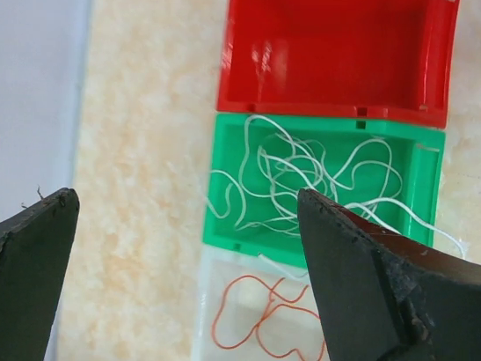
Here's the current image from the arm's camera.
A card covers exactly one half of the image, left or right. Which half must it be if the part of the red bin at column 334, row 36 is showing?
left
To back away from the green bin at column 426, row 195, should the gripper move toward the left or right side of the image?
left
